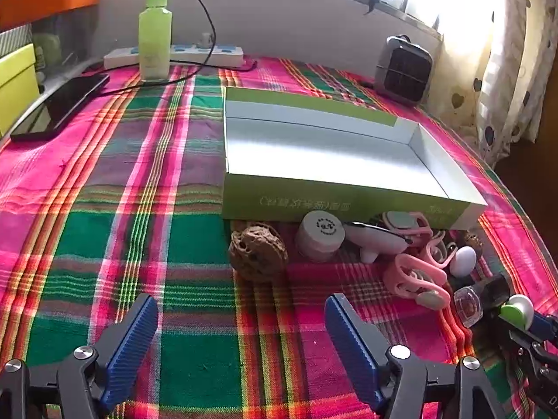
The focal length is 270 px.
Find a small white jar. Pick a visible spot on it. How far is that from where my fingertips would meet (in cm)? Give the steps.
Where the fingertips would meet: pixel (240, 296), depth ≈ 13.1 cm
Small white jar: pixel (321, 231), depth ≈ 14.8 cm
Forward = object depth − fingertip depth = 14.8 − 13.1 = 1.7 cm
Right of the fingertips ≈ 4.6 cm
Down from the fingertips ≈ -3.2 cm
Straight-line distance = √(forward² + right² + down²) = √(1.7² + 4.6² + (-3.2)²) = 5.9 cm
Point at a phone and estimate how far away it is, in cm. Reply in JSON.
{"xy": [64, 105], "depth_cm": 25.0}
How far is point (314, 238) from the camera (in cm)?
14.4
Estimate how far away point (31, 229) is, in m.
0.145
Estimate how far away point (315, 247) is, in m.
0.146
